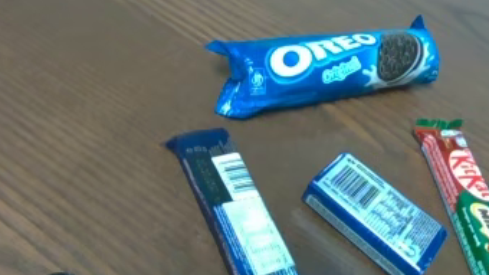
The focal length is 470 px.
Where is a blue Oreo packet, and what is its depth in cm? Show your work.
Position in the image: (294, 71)
Endpoints: (321, 35), (329, 99)
Span in pixels = sqrt((329 - 321)**2 + (99 - 35)**2) = 64 px
True span ~ 4.4 cm
Distance from the camera = focal length * true span / span in pixels = 470 * 4.4 / 64 = 32.3 cm
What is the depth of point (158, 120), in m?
0.284
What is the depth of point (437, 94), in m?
0.388
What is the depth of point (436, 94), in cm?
38.7
